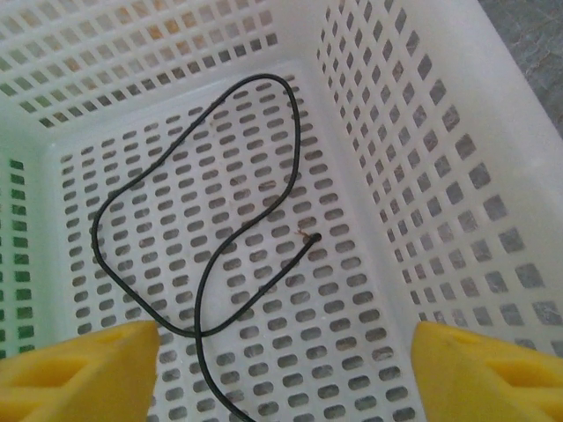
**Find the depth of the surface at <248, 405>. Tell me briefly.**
From the lens, the surface at <248, 405> is about 173 millimeters away.

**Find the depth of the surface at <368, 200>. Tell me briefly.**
From the lens, the surface at <368, 200> is about 186 millimeters away.

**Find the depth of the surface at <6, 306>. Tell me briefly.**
From the lens, the surface at <6, 306> is about 176 millimeters away.

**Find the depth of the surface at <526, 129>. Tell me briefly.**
From the lens, the surface at <526, 129> is about 89 millimeters away.

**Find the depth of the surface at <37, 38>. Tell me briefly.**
From the lens, the surface at <37, 38> is about 170 millimeters away.

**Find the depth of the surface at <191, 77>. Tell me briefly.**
From the lens, the surface at <191, 77> is about 215 millimeters away.

